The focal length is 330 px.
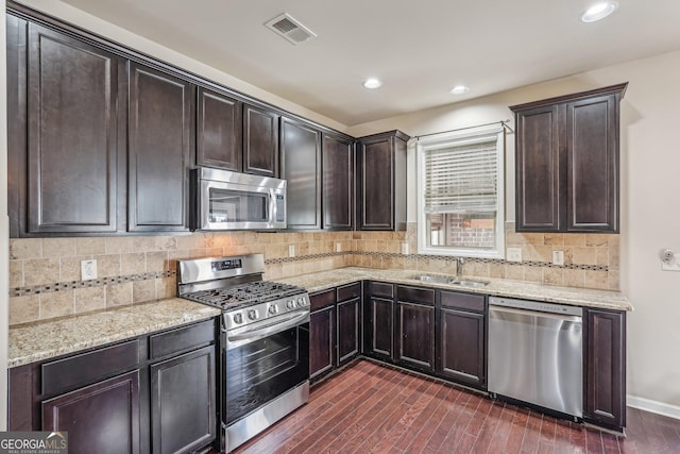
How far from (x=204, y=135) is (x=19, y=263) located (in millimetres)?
1332

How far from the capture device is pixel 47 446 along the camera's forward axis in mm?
1502

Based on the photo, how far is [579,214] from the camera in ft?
8.80

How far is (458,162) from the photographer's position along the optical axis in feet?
12.2

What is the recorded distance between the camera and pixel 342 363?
333 cm

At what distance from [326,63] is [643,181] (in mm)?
2792

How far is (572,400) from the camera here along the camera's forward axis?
8.13ft

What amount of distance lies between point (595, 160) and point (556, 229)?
2.01 feet

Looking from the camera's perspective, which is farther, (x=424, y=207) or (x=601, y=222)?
(x=424, y=207)

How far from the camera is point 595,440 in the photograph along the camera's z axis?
7.50 ft

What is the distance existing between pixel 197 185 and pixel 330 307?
1661 mm

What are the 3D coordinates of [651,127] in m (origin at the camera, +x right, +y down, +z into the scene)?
(2.54, -0.81, 2.66)

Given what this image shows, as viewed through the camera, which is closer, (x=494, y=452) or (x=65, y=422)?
(x=65, y=422)

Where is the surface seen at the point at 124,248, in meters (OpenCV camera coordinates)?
(-1.52, 0.15, 2.31)

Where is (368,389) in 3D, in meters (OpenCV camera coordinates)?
(0.26, 1.50, 3.01)

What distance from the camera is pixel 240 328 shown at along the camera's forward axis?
2234 mm

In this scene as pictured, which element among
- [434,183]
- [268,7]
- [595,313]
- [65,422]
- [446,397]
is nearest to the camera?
[65,422]

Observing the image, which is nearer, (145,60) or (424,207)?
(145,60)

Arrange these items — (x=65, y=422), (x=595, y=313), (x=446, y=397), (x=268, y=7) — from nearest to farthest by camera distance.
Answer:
1. (x=65, y=422)
2. (x=268, y=7)
3. (x=595, y=313)
4. (x=446, y=397)

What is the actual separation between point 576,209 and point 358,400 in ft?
7.97

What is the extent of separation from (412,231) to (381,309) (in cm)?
106

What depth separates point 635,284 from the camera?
8.91ft

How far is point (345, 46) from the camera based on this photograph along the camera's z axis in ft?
8.14
